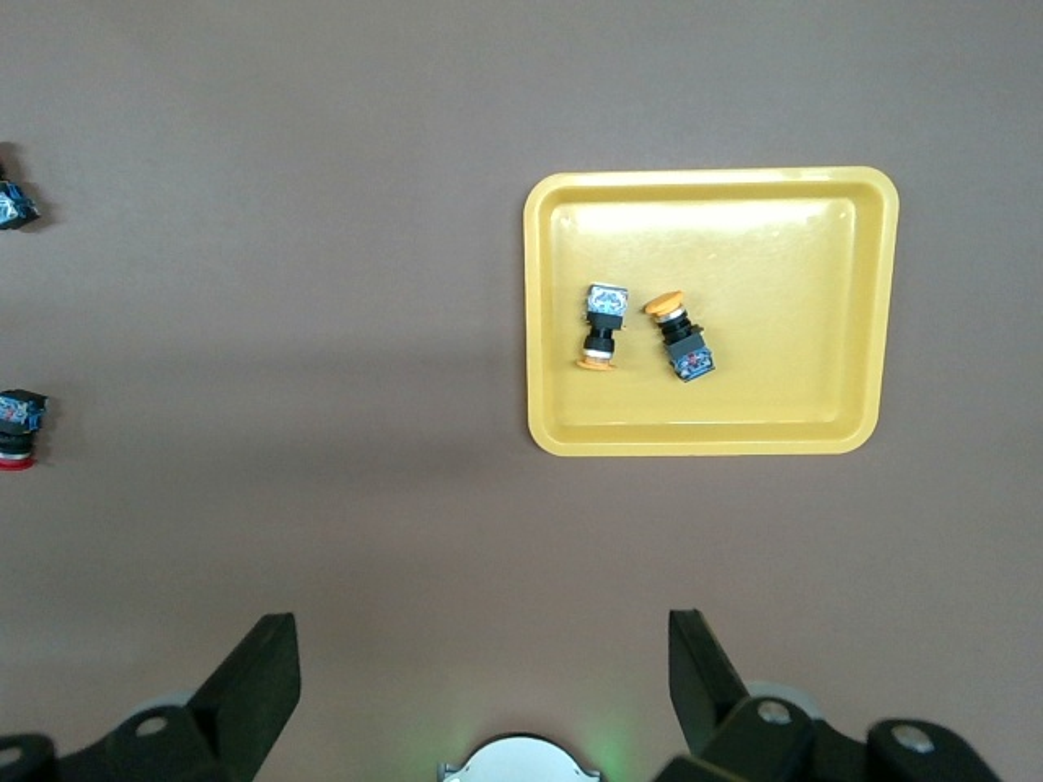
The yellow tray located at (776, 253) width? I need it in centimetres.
33.5
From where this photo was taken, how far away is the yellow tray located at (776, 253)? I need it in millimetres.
596
